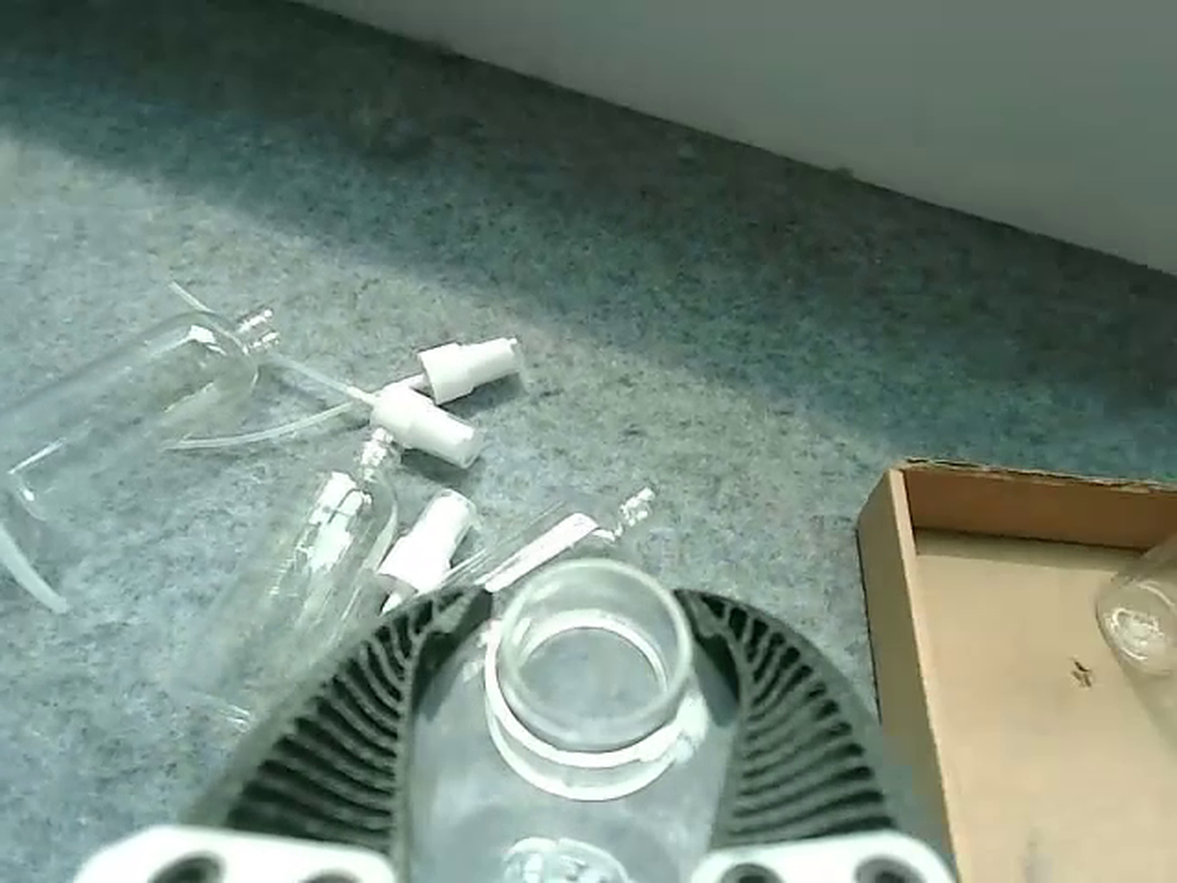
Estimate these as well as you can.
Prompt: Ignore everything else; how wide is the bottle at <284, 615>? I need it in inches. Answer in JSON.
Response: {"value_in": 1.8}

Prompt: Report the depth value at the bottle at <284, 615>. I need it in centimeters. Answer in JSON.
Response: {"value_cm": 29.9}

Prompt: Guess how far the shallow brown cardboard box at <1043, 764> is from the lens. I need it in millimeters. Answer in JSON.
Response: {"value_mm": 296}

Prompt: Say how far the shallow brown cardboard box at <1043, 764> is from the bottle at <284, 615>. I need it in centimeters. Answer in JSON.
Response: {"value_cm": 27.7}

